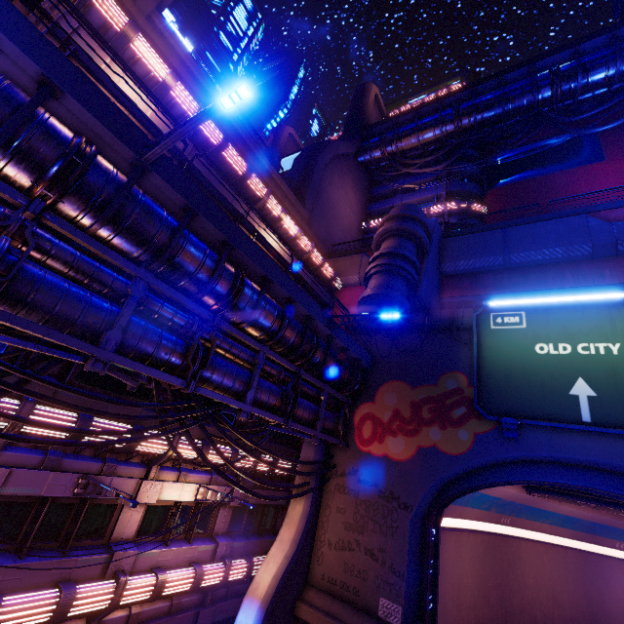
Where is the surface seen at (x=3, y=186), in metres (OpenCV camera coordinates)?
(-5.85, -2.38, 5.92)

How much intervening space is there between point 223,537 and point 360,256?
2003 centimetres

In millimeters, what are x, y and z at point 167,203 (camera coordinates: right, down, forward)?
(-4046, -3038, 8719)

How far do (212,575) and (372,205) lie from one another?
38.0 metres

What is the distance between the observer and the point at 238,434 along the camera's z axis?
11.5 meters

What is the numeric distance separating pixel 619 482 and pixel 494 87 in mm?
35168

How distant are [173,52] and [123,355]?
17095 millimetres

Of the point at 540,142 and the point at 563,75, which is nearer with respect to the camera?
the point at 563,75

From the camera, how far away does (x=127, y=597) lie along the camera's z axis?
34.9 ft

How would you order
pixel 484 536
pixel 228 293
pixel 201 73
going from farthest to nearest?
1. pixel 484 536
2. pixel 201 73
3. pixel 228 293

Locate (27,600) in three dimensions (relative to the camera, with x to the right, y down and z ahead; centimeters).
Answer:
(-782, 793, 859)

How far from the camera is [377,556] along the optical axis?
45.6 feet

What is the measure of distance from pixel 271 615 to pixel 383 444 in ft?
27.6

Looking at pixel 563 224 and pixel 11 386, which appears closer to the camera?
pixel 11 386

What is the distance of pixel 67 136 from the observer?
6.51m

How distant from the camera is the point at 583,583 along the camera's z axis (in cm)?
2888

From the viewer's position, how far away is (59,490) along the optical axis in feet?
31.8

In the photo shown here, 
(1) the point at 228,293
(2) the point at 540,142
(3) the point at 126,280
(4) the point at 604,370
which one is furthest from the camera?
(2) the point at 540,142

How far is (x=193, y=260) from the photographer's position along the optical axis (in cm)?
884

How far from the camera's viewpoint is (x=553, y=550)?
28.8m

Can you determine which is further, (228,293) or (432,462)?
(432,462)

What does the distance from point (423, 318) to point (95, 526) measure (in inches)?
675

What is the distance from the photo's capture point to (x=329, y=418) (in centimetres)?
1588
